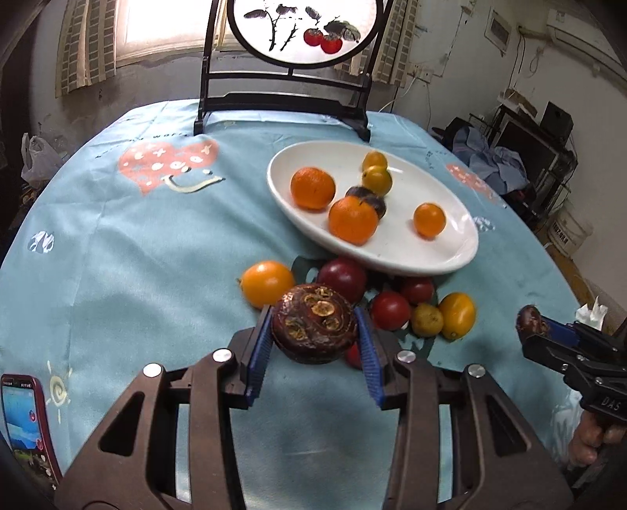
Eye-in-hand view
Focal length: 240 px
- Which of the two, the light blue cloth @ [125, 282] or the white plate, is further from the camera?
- The white plate is deeper.
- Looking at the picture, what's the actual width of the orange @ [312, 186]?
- Somewhere near 4.4cm.
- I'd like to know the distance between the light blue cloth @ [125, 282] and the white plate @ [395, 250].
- That's roughly 24.6cm.
